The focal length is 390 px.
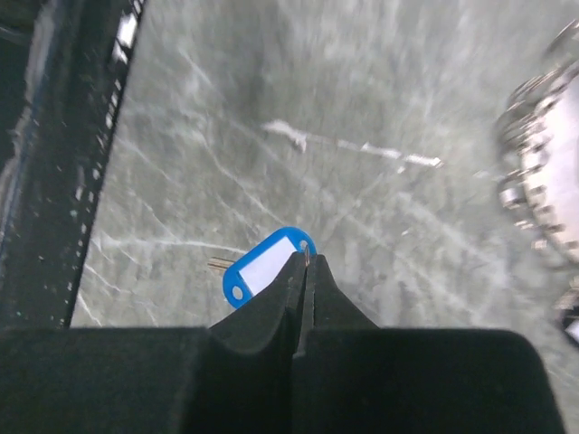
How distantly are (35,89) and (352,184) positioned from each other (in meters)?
0.236

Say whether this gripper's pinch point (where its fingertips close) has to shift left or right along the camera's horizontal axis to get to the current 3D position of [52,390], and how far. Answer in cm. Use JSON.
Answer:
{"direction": "left", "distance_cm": 2.6}

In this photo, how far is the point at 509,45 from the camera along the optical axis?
0.692 feet

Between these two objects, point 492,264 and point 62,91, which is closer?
point 492,264

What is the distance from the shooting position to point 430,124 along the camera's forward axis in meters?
0.222

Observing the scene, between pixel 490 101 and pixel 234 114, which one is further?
pixel 234 114

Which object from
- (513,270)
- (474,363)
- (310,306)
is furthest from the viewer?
(513,270)

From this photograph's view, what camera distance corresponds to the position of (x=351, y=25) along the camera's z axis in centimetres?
23.6

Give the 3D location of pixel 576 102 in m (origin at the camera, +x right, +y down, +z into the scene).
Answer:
(0.156, -0.062, 0.199)

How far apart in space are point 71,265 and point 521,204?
29.4cm

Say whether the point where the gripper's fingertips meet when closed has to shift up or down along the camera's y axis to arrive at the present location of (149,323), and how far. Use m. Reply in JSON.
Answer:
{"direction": "down", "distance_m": 0.053}

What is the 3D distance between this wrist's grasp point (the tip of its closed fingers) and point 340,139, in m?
0.111

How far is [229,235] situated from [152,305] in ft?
0.235

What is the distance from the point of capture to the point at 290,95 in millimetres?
245

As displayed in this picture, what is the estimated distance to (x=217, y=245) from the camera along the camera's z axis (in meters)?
0.257

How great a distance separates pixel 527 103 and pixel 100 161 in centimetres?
27.3

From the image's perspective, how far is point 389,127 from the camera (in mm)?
229

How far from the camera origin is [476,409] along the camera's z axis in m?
0.028

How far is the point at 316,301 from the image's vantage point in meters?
0.096

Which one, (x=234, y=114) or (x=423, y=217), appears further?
(x=234, y=114)

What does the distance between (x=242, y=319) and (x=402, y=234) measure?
160mm

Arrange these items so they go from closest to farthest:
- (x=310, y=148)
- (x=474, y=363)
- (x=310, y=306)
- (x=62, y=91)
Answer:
1. (x=474, y=363)
2. (x=310, y=306)
3. (x=310, y=148)
4. (x=62, y=91)

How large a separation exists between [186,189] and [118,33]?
121mm

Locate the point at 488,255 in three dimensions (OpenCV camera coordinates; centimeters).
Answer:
(11.2, 2.2, 21.2)

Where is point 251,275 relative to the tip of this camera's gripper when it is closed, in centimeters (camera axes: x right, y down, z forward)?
(-2.3, 0.6, 1.4)

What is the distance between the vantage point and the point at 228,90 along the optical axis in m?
0.257

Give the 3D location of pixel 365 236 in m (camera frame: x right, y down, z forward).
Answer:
(0.046, 0.012, 0.231)
